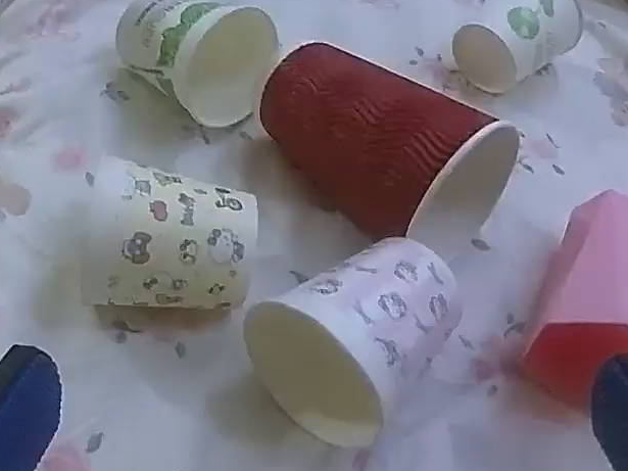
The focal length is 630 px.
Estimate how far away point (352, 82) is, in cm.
31.0
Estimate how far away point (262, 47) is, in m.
0.357
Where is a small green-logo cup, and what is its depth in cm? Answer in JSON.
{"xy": [519, 30], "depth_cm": 38.9}
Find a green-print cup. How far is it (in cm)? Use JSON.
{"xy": [197, 55], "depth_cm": 32.9}
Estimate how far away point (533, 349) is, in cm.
26.7
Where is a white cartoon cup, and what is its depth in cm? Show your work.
Pixel: (166, 244)
Edges: (83, 230), (255, 243)
Span in the image = √((255 - 83)² + (243 - 230)²) = 172 px
True span ≈ 7.1 cm
Distance = focal length · true span / span in the image = 630 · 7.1 / 172 = 26.0 cm
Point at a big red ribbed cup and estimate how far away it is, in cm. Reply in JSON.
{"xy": [371, 142], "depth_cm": 28.8}
